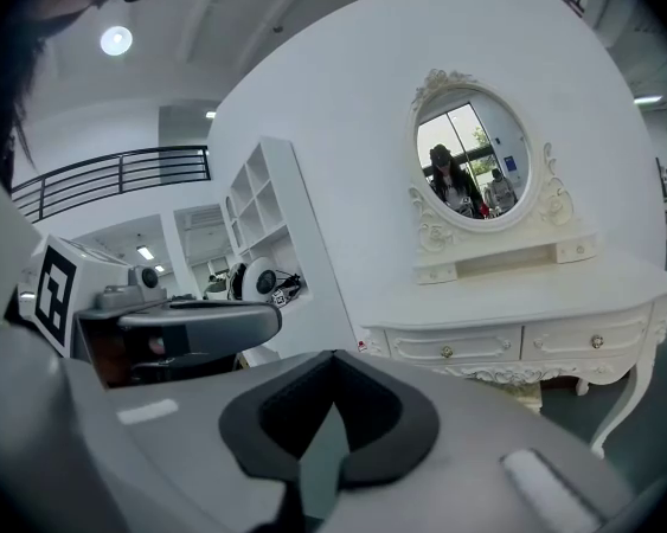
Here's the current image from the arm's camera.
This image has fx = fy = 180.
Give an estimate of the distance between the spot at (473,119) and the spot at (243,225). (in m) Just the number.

1.734

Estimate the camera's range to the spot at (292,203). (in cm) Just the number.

109.6

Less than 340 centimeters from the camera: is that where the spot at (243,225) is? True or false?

True.

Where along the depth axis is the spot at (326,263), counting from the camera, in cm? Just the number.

123.0

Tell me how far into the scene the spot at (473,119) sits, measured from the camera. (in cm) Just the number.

48.1

